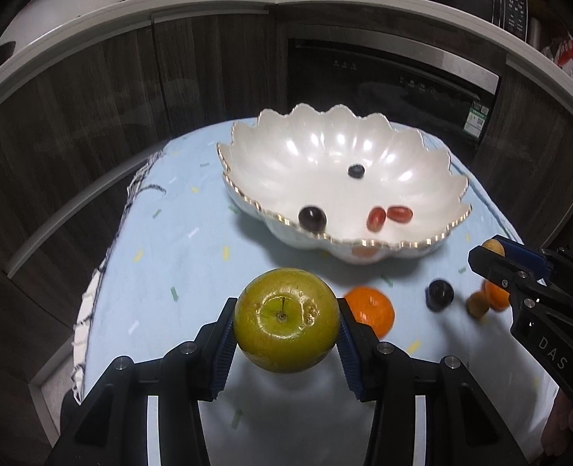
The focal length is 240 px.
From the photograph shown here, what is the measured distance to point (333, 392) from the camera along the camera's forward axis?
13.5 centimetres

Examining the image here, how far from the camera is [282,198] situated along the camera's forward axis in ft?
0.865

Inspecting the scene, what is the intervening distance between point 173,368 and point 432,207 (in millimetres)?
282

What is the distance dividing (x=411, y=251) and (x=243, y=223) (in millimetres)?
165

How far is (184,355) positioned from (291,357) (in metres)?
0.039

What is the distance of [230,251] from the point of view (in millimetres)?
219

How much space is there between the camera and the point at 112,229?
1.599 ft

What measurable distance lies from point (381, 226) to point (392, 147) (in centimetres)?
15.6

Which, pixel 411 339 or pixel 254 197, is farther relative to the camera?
pixel 254 197

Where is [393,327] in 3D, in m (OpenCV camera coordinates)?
(0.089, 0.077, 0.168)

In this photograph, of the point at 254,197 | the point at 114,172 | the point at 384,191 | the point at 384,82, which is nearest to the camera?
the point at 254,197

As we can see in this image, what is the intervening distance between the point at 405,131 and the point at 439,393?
13.45 inches

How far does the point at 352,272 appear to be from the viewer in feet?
0.677

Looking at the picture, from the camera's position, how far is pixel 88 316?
0.161 m

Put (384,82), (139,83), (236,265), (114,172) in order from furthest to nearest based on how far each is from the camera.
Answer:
(384,82) > (114,172) > (139,83) > (236,265)

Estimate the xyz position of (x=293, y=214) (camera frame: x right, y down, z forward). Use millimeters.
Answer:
(7, -20, 245)

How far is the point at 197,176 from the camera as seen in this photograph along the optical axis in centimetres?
30.2

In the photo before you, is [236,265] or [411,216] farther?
[411,216]

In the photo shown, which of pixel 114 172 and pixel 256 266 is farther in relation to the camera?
pixel 114 172

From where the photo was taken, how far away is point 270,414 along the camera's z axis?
123 mm

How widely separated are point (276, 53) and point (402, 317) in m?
0.775

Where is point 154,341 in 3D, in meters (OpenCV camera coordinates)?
(-0.107, 0.087, 0.154)

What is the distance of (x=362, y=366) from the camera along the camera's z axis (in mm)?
64
